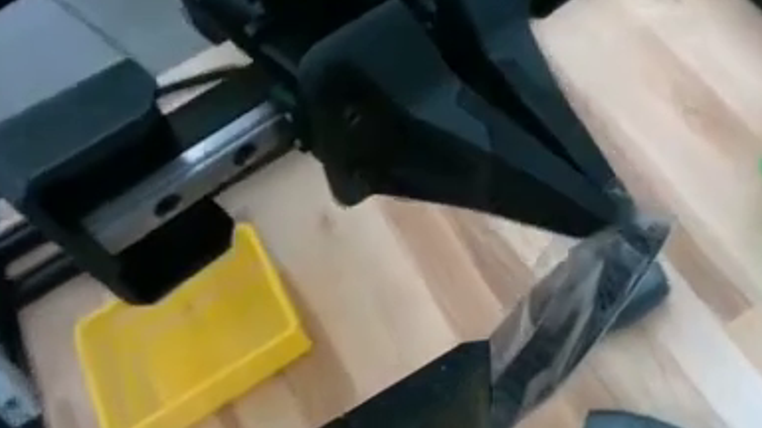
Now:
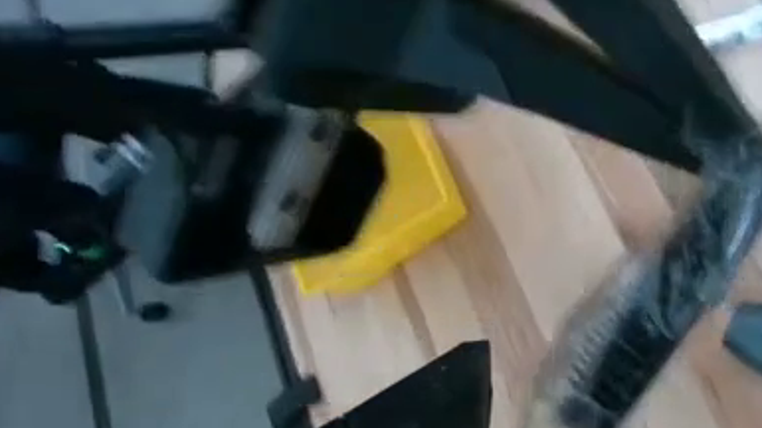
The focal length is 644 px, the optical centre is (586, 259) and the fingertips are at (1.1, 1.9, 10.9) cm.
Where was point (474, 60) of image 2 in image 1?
[470, 120]
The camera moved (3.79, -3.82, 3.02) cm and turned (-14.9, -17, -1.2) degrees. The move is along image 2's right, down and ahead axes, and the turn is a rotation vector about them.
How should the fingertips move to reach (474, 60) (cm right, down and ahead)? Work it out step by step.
Same point in image 1: (470, 120)
Lens distortion: small
Corrected for the turn = (470, 120) rotated by (14.9, 17, 1.2) degrees = (667, -70)
Shift in x = 667 - 474 = 193 px
Pixels from centre = 667 - 586 = 81 px
Depth = (focal length * move right - pixels from centre * move ahead) / shift = (644 * 3.79 - 81 * 3.02) / 193 = (2440.76 - 244.62) / 193 = 2196.14 / 193 = 11.4 cm
Right of the camera = (x - centre x) * depth / focal length = (474 - 586) * 11.4 / 644 = -2.0 cm
Down from the camera = (y - centre y) * depth / focal length = (60 - 259) * 11.4 / 644 = -3.5 cm
From the fingertips = (right, down, depth) - fingertips = (-2.0, -3.5, 11.4) - (1.1, 1.9, 10.9) = (-3.1, -5.4, 0.5) cm
If I closed now, would that point be between the fingertips? no
